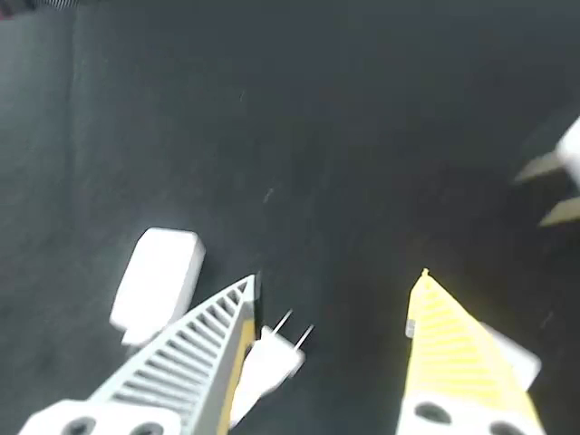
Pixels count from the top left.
Prompt: Check which of the black table at pixel (x=299, y=136) and the loose white two-prong plug at pixel (x=270, y=356) is farther from the camera.
Response: Looks like the black table.

Prompt: Report the point-to-point distance between the black table at pixel (x=299, y=136) and the white socket block at pixel (x=159, y=276). A rough figure will do.
Response: That's roughly 13 centimetres.

Prompt: Work out how far the white socket block at pixel (x=159, y=276) is from the camera's viewpoint. A rough figure will do.
Response: It's roughly 21 centimetres from the lens.

Prompt: From the camera, how far is the point at (x=509, y=102)? A rough figure will do.
Response: Close to 28 centimetres.

Prompt: Range to the point at (x=563, y=352)? A rough figure will do.
Response: The point at (x=563, y=352) sits about 19 centimetres away.

Prompt: Compute the depth of the point at (x=223, y=387) in camera coordinates. A rough figure will do.
Response: I'd say 9 centimetres.

